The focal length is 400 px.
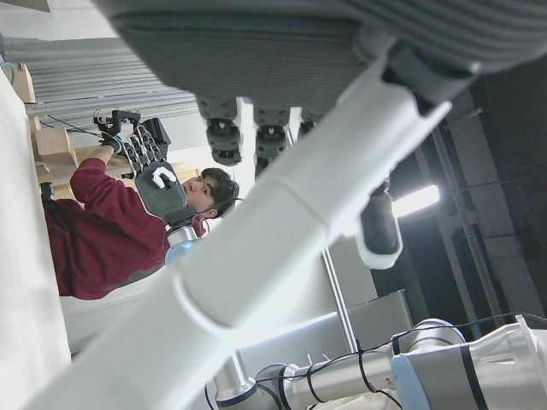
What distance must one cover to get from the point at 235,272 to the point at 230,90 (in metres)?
0.05

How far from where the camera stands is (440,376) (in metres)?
0.65

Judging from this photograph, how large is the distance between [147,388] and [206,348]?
14 millimetres

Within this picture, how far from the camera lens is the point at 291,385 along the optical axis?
90.8 cm

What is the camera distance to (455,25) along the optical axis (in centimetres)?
6.4

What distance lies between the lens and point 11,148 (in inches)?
40.64

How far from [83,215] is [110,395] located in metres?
1.52

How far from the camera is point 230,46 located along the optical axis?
87mm

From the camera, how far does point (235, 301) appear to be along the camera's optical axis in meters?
0.08

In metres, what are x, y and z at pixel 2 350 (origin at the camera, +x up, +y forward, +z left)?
(-0.254, 0.675, 0.469)

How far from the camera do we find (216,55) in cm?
8.9

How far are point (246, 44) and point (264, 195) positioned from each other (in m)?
0.03

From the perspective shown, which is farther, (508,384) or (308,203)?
(508,384)

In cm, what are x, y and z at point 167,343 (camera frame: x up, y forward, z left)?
(-2.8, 8.0, 2.2)

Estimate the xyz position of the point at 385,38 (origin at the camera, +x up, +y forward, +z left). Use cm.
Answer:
(3.2, 7.7, -2.1)

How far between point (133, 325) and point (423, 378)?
0.70m

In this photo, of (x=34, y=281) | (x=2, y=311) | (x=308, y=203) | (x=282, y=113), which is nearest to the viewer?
(x=308, y=203)

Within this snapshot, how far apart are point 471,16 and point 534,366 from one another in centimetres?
66.6

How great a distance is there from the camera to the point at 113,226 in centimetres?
145.8

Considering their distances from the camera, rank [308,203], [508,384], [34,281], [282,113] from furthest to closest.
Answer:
[34,281]
[508,384]
[282,113]
[308,203]

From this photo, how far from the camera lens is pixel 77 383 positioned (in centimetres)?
8.3

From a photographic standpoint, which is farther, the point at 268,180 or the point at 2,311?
the point at 2,311
